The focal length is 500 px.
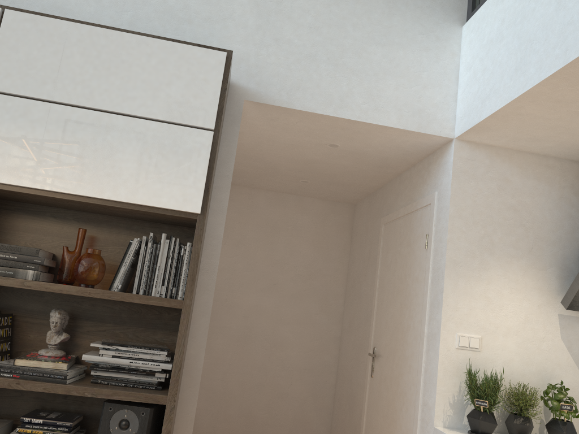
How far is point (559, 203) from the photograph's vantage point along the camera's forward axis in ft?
9.43

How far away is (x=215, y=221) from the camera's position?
2550 mm

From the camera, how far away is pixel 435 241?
287 centimetres

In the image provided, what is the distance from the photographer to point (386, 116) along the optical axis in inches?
110

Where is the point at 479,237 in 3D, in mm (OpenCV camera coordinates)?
(1045, 111, 2762)

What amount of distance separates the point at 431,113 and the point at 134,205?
5.60 ft

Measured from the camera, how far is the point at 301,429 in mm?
4371

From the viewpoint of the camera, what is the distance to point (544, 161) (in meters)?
2.90

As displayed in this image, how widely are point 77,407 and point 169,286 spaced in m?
0.71

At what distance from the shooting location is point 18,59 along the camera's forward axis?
2187 mm

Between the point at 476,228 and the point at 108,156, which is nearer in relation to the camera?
the point at 108,156

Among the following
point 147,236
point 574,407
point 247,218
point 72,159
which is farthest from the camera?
point 247,218

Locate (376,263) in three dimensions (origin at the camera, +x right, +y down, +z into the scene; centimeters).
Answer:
(67, 36, 387)

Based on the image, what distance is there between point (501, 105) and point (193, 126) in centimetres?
145

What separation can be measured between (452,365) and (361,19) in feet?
6.47

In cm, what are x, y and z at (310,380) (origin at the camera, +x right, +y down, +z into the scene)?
(18, 145, 445)

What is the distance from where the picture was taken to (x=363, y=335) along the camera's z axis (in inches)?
154

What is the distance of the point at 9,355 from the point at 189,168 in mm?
1170

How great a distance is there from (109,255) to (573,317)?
2.49 metres

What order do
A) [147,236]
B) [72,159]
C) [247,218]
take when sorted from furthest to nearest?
[247,218]
[147,236]
[72,159]

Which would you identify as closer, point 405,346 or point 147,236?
point 147,236

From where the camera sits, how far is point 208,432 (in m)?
4.25
